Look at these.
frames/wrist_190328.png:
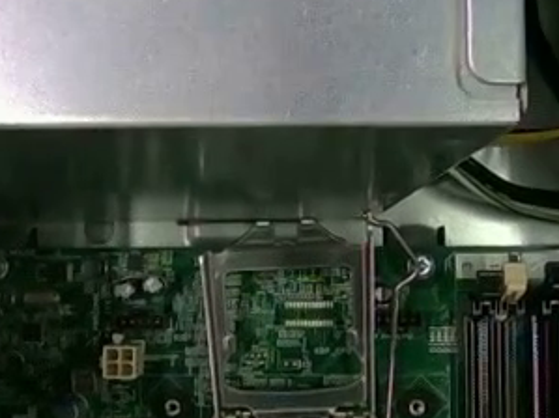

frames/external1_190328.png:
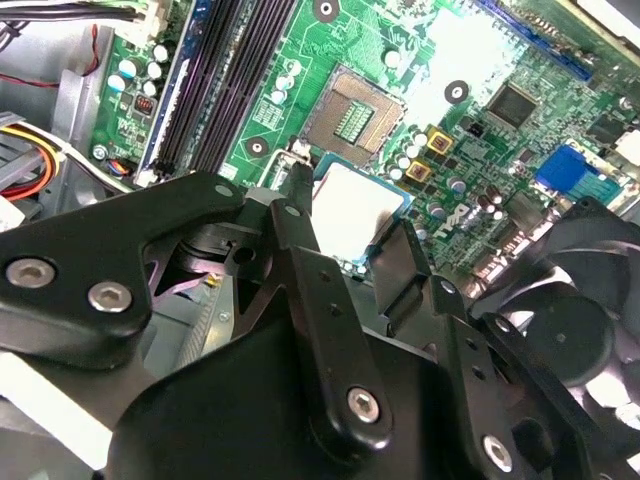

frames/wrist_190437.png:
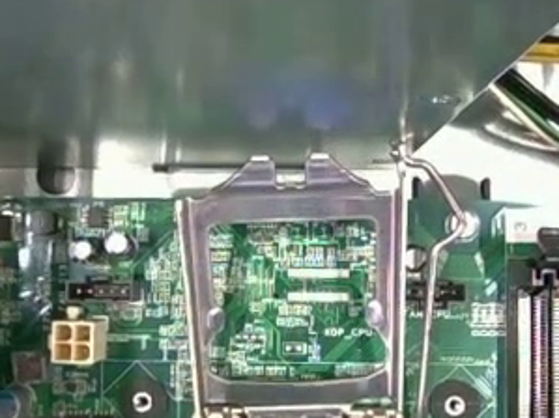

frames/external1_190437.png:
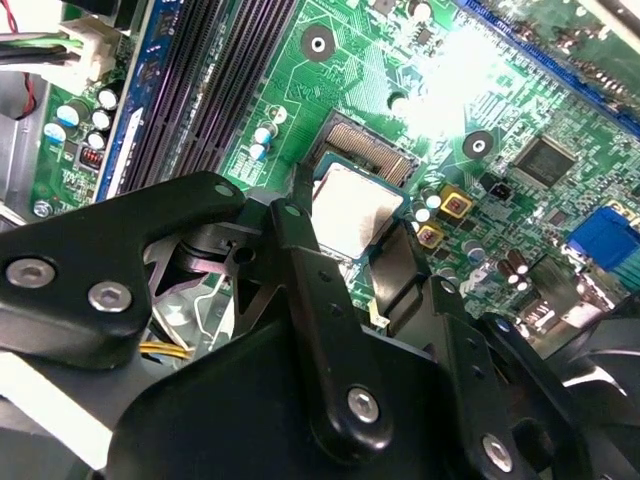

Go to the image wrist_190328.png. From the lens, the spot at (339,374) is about 22.6 cm away.
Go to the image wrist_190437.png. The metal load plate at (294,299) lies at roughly 17.9 cm from the camera.
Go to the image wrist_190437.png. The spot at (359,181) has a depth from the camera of 15.4 cm.
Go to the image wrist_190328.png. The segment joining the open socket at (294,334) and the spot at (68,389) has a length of 7.3 cm.
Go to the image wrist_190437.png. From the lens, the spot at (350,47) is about 8.9 cm away.
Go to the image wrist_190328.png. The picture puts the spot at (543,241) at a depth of 23.6 cm.
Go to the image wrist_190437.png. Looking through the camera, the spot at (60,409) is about 17.7 cm away.
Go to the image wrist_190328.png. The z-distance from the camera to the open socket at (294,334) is 22.8 cm.
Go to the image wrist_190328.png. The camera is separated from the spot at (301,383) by 22.6 cm.
